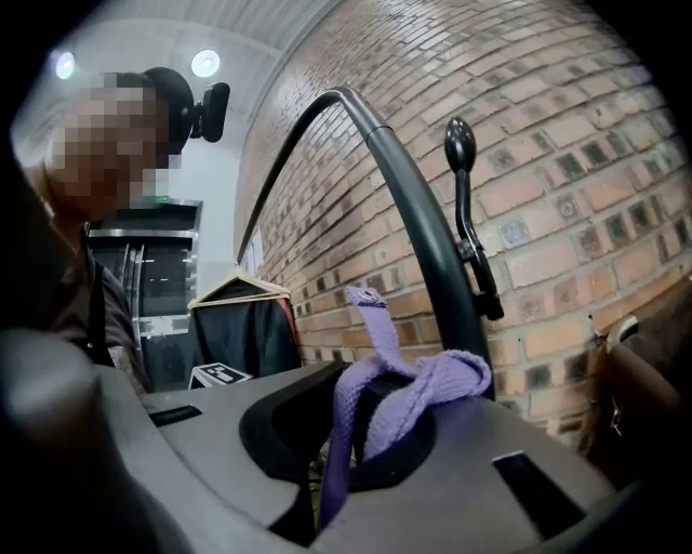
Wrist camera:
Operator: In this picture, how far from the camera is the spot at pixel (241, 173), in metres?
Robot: About 2.22m.
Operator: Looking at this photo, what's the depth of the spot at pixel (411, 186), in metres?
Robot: About 0.10m.
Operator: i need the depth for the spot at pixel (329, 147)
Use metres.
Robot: About 0.52m.
